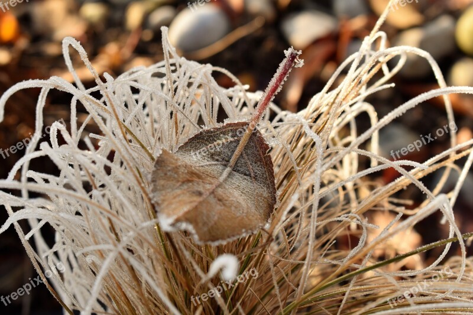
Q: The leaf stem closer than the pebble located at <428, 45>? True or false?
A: true
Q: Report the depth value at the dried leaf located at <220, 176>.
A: 21.1 cm
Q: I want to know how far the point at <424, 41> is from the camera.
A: 45.4 cm
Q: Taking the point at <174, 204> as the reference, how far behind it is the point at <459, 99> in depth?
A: 23.8 cm
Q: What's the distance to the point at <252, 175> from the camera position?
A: 21.7 cm
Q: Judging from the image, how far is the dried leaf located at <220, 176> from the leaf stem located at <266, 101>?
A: 2.8 cm
